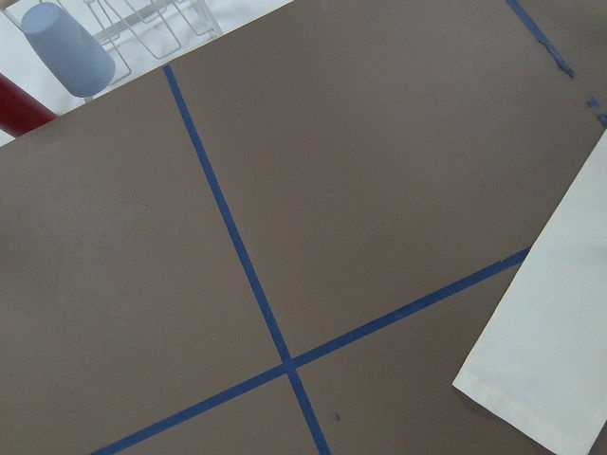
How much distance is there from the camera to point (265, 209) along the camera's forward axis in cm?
48.7

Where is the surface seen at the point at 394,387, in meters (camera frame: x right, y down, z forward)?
(0.085, 0.149, 0.418)

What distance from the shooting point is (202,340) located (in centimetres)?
45.8

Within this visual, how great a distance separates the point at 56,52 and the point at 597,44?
0.670m

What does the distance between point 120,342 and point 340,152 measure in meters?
0.315

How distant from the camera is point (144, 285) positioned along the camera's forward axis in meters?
0.485

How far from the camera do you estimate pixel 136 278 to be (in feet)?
1.603

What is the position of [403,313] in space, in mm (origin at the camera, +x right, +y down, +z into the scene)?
(98, 82, 435)

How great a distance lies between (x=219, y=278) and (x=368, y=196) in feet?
0.597

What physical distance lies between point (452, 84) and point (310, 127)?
0.165 metres

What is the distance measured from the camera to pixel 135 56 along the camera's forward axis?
715 millimetres

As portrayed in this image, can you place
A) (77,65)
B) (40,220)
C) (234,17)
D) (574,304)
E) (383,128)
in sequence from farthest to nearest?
(234,17), (77,65), (40,220), (383,128), (574,304)

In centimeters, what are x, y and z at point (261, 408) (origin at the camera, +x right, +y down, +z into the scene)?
(-4.2, 17.4, 43.1)

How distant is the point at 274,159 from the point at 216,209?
8.7 centimetres

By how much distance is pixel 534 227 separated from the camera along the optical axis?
1.436 ft

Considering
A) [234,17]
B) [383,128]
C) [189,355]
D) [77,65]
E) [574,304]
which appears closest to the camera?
[574,304]

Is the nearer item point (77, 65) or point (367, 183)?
point (367, 183)

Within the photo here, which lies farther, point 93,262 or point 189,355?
point 93,262

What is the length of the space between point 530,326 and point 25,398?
1.714 ft

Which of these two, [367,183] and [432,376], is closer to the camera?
[432,376]

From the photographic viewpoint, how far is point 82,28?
618 mm

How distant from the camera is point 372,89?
0.506 metres

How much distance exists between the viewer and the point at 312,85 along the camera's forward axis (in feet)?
1.705
